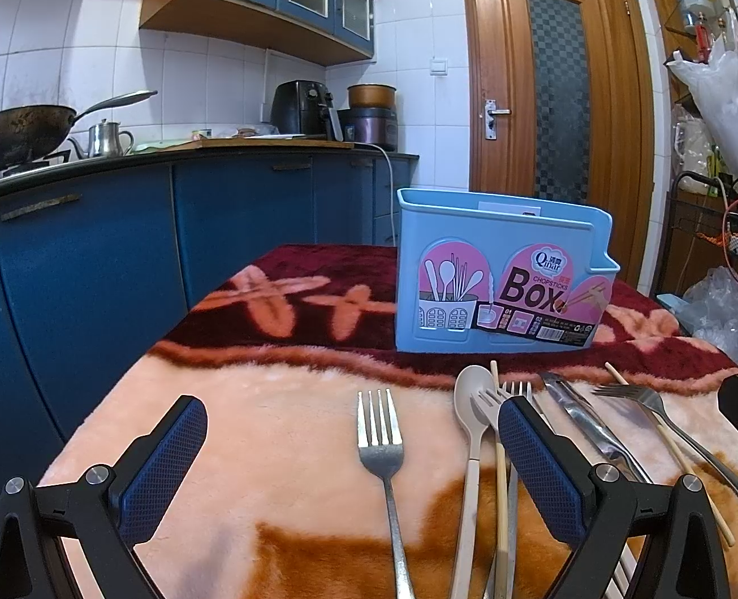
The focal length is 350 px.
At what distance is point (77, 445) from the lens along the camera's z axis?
14.5 cm

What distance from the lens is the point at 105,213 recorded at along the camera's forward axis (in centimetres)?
47.3

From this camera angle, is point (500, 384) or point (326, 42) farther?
point (326, 42)

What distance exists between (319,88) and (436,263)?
1232mm

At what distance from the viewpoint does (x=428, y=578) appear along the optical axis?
103 mm

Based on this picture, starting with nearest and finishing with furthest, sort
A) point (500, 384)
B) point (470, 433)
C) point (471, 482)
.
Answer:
point (471, 482) < point (470, 433) < point (500, 384)

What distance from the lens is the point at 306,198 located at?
971 millimetres

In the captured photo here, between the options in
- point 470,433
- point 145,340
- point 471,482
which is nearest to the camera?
point 471,482

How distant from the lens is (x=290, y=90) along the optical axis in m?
1.119

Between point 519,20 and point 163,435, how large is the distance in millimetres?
1721

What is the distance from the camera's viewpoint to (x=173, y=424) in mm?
85

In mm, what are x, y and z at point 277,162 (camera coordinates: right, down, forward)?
(-234, -353, 828)

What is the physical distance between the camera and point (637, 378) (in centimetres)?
21.6

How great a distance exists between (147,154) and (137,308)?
0.297m

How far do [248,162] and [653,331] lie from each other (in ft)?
2.755

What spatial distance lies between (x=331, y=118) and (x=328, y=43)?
0.461 m

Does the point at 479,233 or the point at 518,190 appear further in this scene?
the point at 518,190

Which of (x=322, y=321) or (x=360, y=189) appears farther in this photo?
(x=360, y=189)

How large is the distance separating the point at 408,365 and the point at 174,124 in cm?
121.4

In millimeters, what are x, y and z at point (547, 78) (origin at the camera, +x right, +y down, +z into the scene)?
(763, -930, 1114)

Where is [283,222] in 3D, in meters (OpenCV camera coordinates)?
(-0.229, -0.208, 0.906)

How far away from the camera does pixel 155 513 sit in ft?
0.211

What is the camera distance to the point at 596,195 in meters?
1.211
